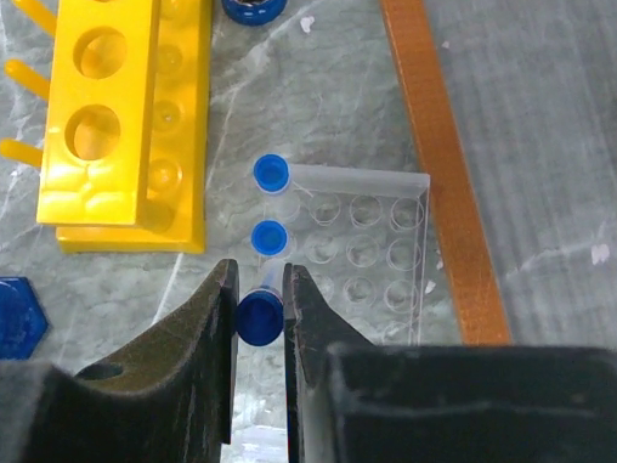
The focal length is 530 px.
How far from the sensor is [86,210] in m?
0.19

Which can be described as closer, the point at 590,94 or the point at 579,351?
the point at 579,351

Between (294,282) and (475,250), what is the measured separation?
0.15 m

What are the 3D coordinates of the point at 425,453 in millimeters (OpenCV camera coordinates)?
(7, 13, 31)

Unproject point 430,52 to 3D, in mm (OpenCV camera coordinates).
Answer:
(60, -89, 261)

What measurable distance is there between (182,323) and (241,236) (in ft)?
0.59

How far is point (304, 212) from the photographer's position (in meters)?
0.28

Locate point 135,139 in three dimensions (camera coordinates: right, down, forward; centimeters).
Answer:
(-6.4, -3.4, 19.1)

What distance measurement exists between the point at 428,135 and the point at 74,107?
159 millimetres

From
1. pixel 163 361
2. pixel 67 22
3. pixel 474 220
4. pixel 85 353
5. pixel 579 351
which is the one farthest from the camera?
pixel 85 353

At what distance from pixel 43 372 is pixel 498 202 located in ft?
0.87

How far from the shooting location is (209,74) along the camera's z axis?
0.28m

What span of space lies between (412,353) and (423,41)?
0.25 metres

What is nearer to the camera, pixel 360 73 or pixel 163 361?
pixel 163 361

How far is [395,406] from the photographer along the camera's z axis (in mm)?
33

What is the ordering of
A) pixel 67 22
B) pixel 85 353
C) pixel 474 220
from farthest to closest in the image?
pixel 85 353 > pixel 474 220 > pixel 67 22

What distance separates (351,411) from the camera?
3.4 centimetres

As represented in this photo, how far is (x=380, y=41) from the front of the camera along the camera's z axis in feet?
0.94

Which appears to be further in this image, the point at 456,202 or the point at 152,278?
the point at 152,278

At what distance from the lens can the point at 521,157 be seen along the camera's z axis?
0.904 ft

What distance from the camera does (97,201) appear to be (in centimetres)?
18.9

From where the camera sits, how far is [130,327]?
0.903ft

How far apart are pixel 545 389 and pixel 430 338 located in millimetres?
241
